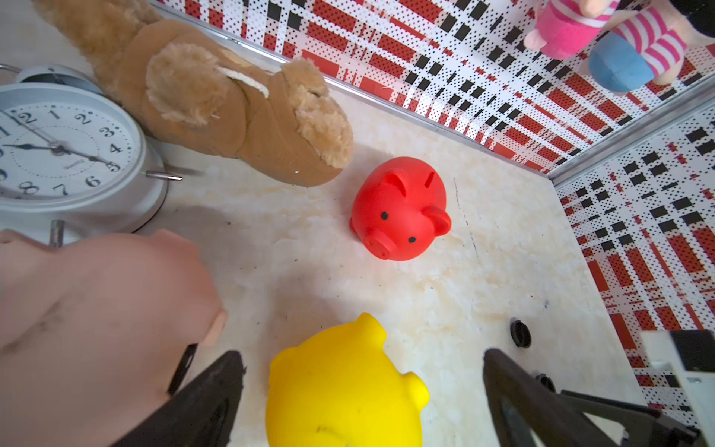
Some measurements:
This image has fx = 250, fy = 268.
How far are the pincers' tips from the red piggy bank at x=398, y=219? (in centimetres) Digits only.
16.7
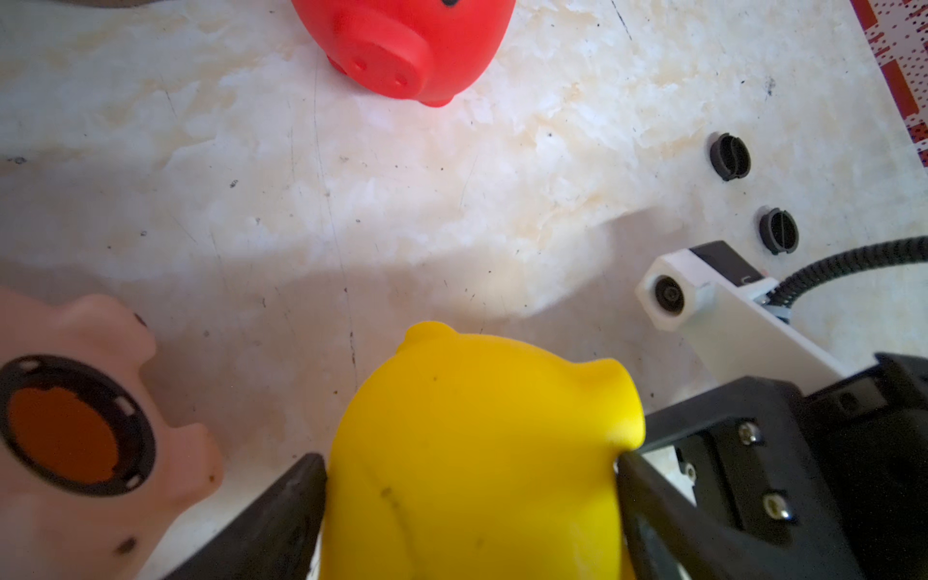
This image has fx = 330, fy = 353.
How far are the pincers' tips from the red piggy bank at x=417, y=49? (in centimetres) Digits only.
14.2
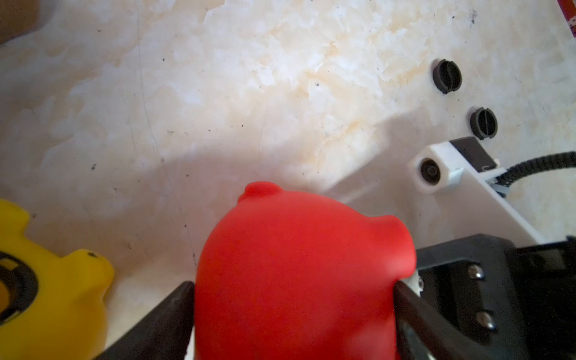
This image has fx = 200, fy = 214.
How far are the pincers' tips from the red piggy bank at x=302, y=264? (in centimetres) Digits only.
3.0
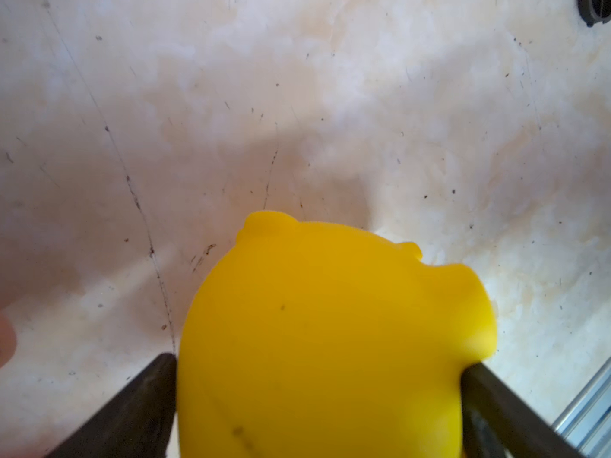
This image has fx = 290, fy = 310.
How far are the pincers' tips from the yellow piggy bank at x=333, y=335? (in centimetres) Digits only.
2.6
